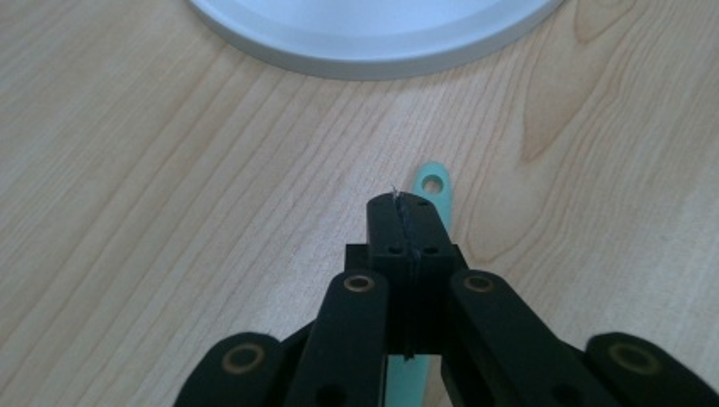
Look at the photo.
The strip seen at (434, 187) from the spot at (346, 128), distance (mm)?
Around 41 mm.

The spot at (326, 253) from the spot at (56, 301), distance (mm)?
Around 102 mm.

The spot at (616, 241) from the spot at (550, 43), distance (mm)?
Around 81 mm.

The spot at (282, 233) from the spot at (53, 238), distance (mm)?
Around 91 mm.

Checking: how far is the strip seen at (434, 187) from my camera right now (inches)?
Around 5.4 in.

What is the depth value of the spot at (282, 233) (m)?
Around 0.136 m.

